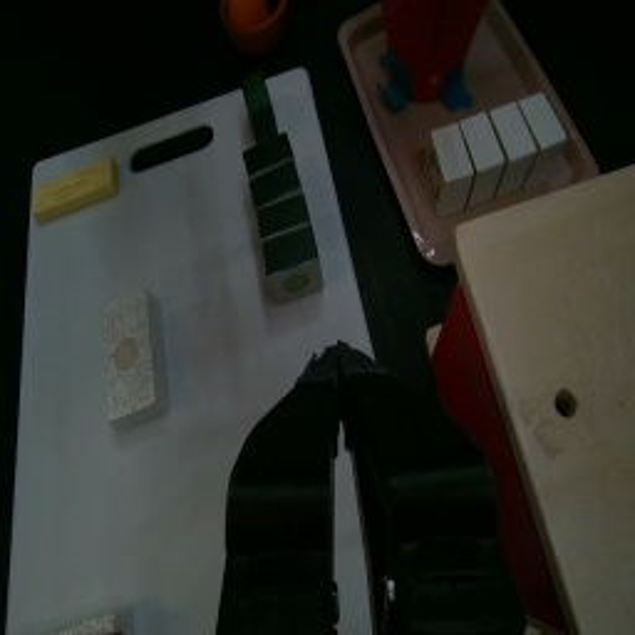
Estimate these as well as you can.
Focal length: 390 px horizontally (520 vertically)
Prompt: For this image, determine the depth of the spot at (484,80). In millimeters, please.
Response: 345

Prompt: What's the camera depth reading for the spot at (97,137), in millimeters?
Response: 395

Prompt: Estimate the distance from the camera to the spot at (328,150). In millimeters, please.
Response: 349

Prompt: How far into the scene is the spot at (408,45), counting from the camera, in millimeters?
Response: 309

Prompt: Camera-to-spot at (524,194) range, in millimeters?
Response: 303

